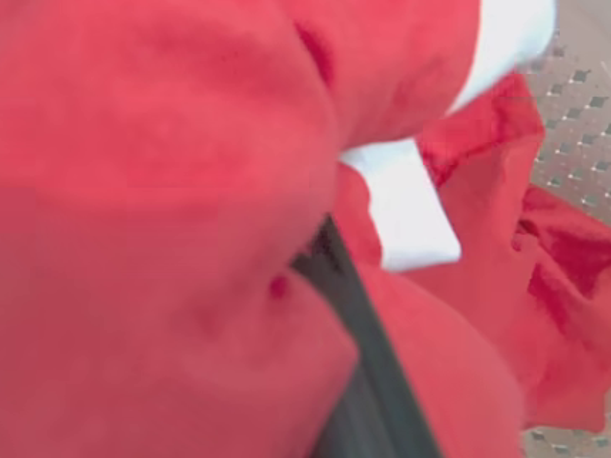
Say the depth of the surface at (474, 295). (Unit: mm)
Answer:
281 millimeters.
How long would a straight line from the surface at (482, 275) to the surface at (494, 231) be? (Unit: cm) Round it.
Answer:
2 centimeters.
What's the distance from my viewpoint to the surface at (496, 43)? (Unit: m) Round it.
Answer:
0.11 meters.
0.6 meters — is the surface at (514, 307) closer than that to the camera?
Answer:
Yes.
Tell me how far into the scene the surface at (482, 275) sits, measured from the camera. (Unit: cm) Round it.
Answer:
28 centimeters.
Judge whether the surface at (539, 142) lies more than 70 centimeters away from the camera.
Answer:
No.
